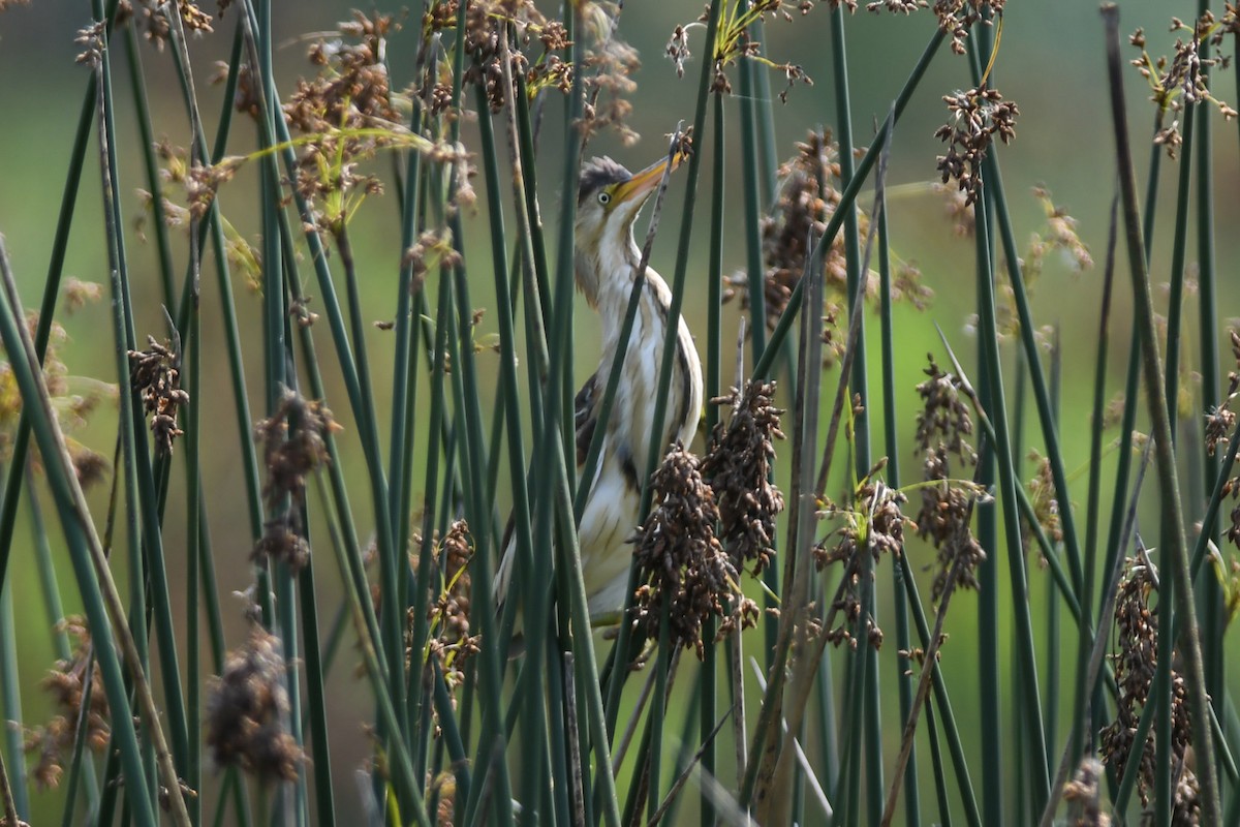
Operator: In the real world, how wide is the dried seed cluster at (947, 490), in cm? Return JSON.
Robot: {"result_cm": 3}
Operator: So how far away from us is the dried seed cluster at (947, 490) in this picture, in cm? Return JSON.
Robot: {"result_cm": 121}
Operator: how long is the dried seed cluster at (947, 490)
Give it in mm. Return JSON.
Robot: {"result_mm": 135}
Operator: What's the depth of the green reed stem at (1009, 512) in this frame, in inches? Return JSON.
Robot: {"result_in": 45}
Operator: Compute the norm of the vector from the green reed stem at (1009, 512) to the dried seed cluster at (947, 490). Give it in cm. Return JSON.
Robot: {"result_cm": 6}
